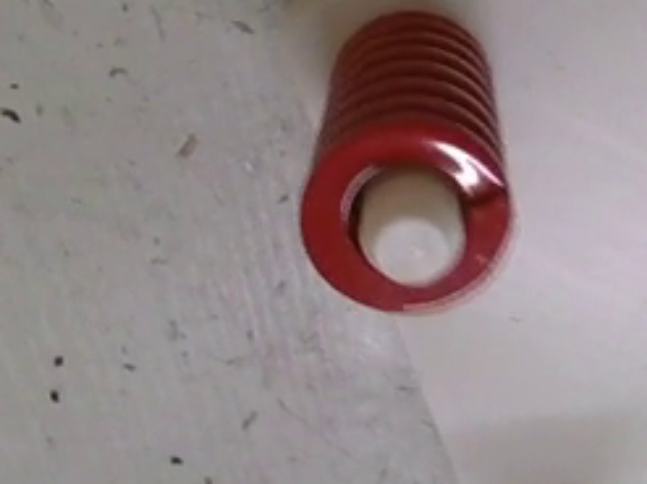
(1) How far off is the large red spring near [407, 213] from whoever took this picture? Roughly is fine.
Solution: approximately 5 in
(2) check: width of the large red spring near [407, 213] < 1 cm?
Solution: no
